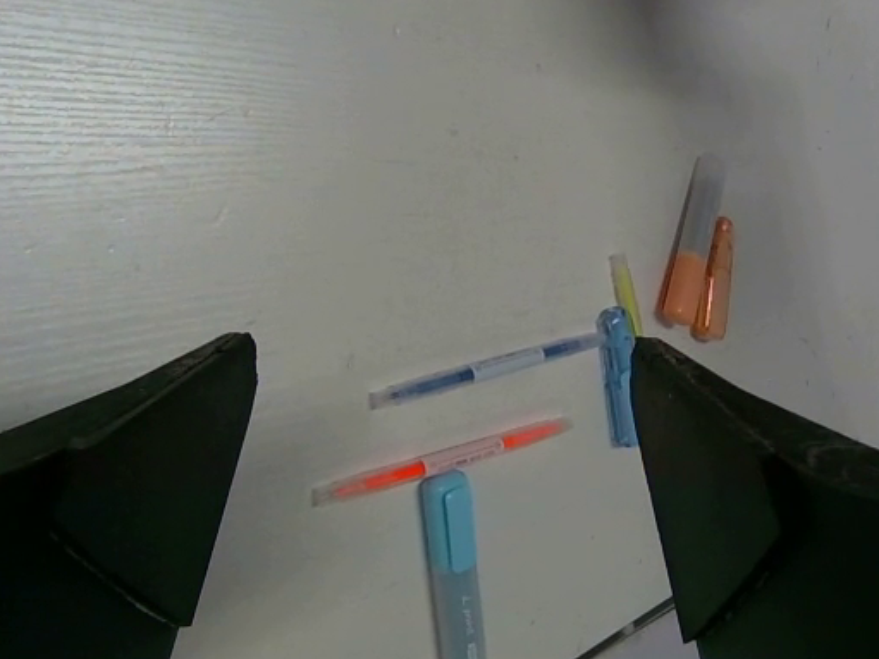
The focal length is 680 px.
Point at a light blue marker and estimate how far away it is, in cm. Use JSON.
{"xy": [444, 492], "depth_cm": 32.3}
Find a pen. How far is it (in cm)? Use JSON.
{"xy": [410, 470], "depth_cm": 31.8}
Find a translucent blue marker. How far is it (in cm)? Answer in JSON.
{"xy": [535, 355], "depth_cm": 36.7}
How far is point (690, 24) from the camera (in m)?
0.451
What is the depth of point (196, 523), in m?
0.120
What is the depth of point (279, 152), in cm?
27.8
